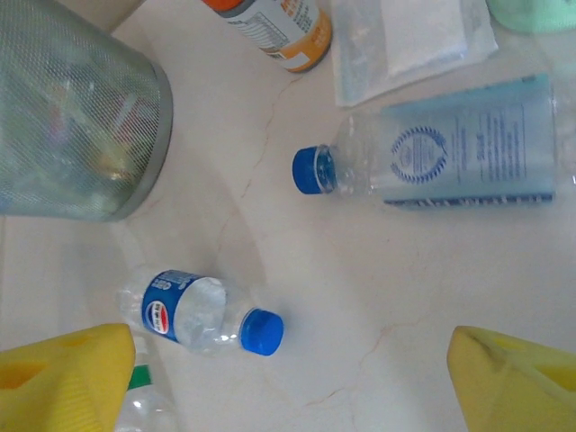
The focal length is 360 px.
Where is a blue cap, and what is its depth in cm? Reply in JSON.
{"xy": [307, 171], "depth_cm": 22.9}
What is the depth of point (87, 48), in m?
0.321
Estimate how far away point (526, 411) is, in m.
0.065
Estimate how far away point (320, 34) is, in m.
0.269
